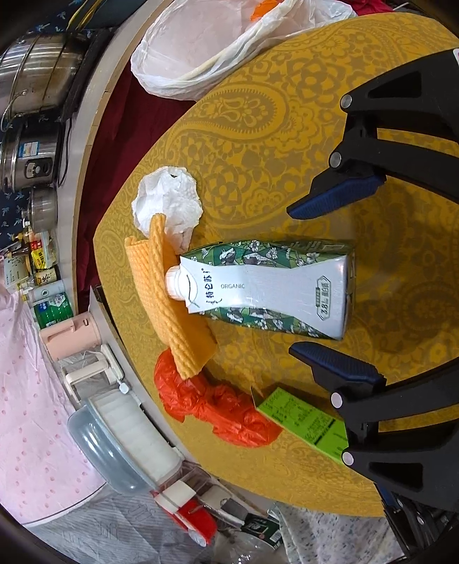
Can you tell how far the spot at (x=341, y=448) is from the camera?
~10.4 cm

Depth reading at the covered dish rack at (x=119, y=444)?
~46.9 cm

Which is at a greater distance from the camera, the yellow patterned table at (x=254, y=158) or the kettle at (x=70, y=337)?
the kettle

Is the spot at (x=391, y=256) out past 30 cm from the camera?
no

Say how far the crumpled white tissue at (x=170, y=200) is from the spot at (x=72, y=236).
~46.4 cm

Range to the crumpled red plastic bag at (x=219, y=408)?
~18.6 cm

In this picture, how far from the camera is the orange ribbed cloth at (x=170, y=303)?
~16.2 cm

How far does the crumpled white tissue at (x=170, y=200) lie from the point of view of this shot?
~18.3 cm

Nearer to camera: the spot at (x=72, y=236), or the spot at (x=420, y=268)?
the spot at (x=420, y=268)

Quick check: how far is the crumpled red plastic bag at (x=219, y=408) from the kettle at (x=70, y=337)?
~74.1 cm

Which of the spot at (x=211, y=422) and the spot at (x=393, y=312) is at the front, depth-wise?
the spot at (x=393, y=312)

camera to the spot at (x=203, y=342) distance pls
~18.9 cm

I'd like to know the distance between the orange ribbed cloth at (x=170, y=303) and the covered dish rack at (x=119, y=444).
~66.8 cm

